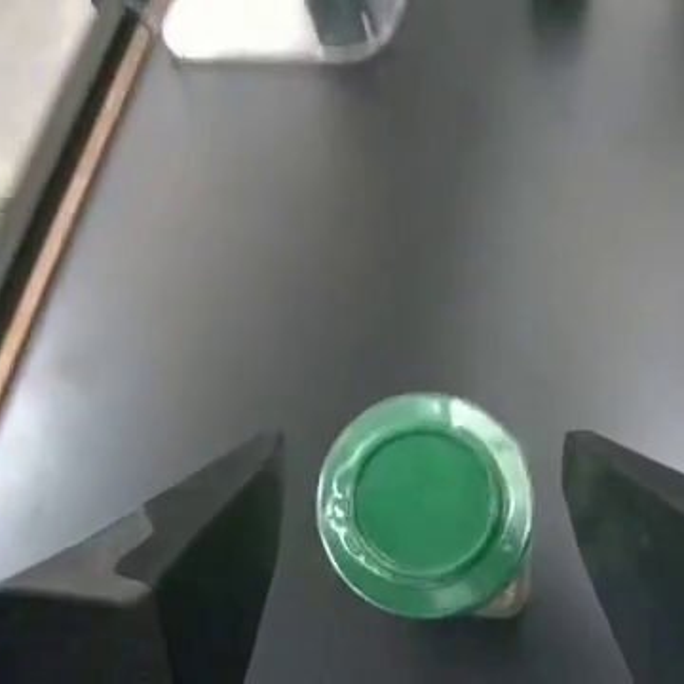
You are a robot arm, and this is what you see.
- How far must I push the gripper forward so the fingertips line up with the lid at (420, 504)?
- 0.007 m
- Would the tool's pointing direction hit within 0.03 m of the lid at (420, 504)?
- yes
